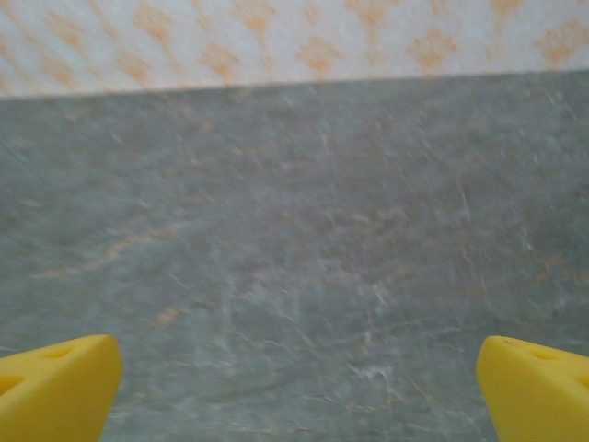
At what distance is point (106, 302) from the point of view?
376mm

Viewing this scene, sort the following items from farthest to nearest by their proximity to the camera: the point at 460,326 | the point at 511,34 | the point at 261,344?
the point at 511,34 → the point at 261,344 → the point at 460,326

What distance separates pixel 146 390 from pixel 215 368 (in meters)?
0.066

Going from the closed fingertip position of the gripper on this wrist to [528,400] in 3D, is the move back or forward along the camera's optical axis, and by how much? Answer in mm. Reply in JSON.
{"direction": "back", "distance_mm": 18}

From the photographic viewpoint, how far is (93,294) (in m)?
0.384

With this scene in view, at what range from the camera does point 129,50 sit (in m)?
0.517

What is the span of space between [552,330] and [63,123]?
677mm

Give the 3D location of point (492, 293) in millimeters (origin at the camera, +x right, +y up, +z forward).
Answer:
(170, -66, 313)

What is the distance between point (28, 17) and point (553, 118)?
69.0 centimetres

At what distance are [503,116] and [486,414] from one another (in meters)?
0.317

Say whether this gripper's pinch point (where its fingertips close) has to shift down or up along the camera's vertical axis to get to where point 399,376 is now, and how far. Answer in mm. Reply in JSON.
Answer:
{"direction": "down", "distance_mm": 94}

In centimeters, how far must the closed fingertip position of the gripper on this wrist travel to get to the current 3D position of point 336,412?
23.0

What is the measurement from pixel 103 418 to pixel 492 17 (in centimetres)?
49.1

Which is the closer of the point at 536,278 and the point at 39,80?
the point at 536,278

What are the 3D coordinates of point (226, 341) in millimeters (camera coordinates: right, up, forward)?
(-66, -114, 333)

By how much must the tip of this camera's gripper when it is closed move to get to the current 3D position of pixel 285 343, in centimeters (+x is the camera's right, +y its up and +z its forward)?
(-1.2, -7.7, 22.9)

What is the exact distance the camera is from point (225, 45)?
1.588ft

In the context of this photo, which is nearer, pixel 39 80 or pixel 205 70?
pixel 205 70

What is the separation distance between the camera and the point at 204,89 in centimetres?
53.8

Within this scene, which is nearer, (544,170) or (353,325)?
(353,325)

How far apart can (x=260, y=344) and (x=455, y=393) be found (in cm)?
16.5

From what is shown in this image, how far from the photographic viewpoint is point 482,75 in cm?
45.2

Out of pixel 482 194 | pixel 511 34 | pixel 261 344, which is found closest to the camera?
pixel 261 344

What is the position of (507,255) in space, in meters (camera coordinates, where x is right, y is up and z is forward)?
(0.192, -0.034, 0.327)

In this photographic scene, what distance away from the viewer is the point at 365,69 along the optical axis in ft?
1.570

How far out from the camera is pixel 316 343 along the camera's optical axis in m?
0.318

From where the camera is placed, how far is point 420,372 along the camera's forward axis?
29.1cm
